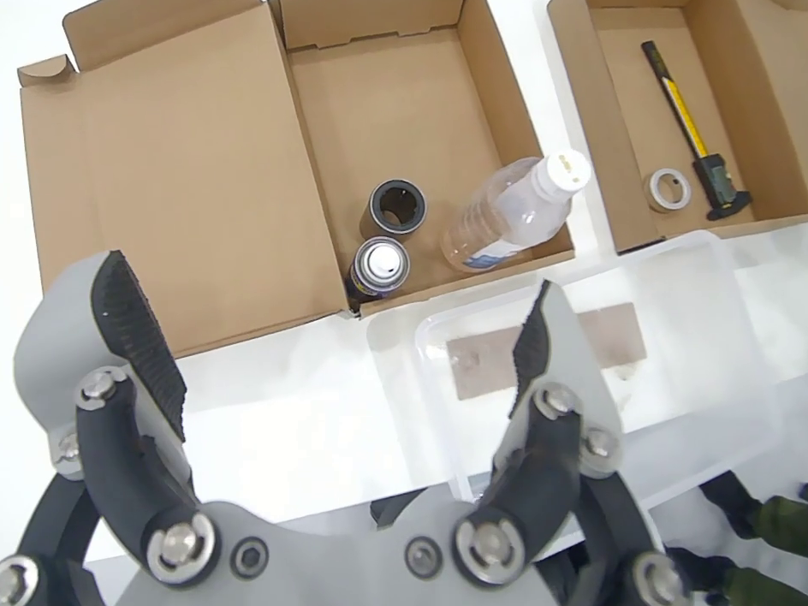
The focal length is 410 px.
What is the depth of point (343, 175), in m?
0.433
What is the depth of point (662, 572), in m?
0.066
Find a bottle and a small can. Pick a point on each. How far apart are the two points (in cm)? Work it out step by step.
Bottle: pixel (522, 207), depth ≈ 28.2 cm
Small can: pixel (377, 273), depth ≈ 31.5 cm
Offset in the image plane ≈ 10.9 cm
Depth offset = 31.5 - 28.2 = 3.3 cm
Straight-line distance = sqrt(offset in the image plane^2 + depth offset^2) = sqrt(10.9^2 + 3.3^2) = 11.4 cm
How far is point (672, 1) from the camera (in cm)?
49.9
